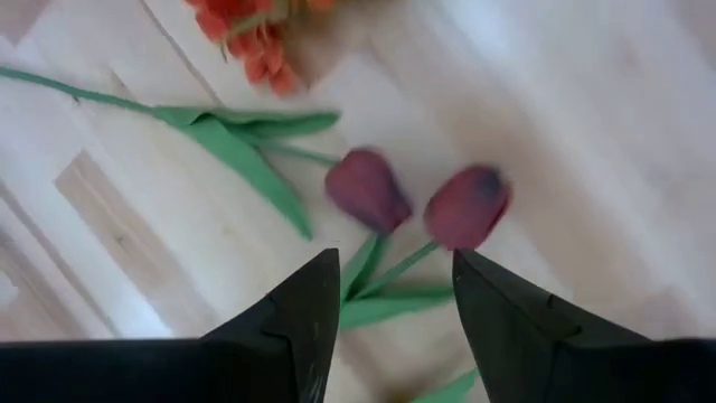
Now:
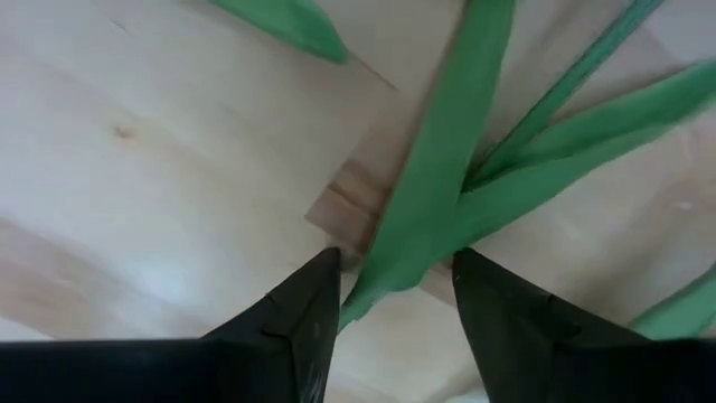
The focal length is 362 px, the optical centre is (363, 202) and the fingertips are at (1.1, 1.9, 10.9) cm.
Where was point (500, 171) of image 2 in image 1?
[366, 297]
